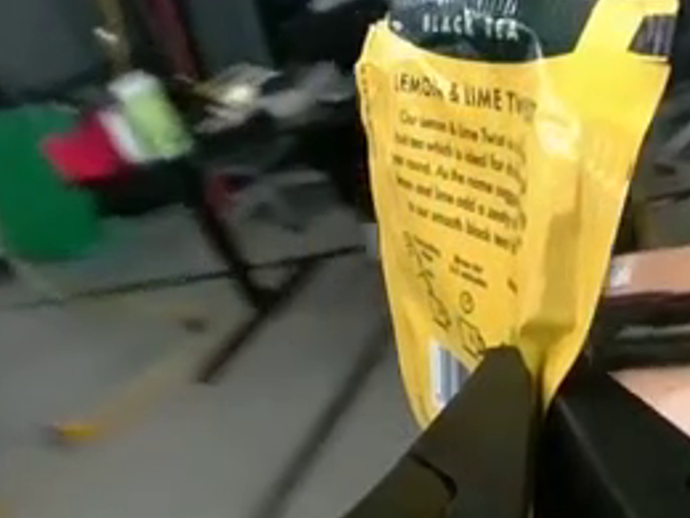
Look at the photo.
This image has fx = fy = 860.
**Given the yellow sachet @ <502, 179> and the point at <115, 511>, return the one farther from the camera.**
point at <115, 511>

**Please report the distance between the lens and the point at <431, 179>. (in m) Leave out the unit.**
0.12

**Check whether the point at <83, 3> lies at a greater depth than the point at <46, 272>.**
no

